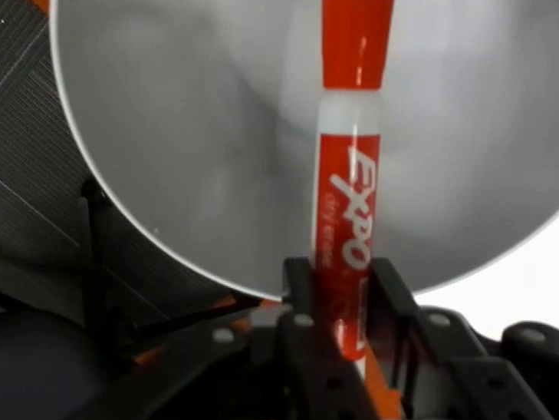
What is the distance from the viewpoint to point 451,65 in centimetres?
24.1

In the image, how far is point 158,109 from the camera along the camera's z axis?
21.5 centimetres

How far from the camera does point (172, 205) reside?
21.7 centimetres

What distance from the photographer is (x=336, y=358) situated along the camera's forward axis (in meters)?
0.105

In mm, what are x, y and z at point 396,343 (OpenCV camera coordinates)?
(28, 33, 140)

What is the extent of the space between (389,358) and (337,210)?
0.041 metres

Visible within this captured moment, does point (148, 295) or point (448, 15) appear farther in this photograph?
point (148, 295)

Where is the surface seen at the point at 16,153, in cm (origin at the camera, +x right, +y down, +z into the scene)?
(-51.6, -11.0, 107.0)

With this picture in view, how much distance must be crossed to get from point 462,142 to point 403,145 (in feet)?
0.080

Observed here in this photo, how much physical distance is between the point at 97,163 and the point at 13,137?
99.1 centimetres

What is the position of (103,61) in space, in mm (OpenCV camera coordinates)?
(-57, -48, 181)

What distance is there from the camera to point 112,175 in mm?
186

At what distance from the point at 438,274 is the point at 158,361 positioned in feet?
0.445

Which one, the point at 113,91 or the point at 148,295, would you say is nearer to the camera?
the point at 113,91

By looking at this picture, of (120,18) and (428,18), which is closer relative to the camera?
(120,18)

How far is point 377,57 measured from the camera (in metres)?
0.148

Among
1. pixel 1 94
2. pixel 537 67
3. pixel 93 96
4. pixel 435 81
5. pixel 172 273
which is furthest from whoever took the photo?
pixel 172 273

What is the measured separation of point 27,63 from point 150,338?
555mm

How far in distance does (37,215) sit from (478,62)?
1072mm

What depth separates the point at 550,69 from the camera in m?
0.218

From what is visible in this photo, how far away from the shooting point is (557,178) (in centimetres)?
20.7

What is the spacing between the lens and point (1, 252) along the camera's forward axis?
1188 millimetres

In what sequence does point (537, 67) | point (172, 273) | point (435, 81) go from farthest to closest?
point (172, 273), point (435, 81), point (537, 67)
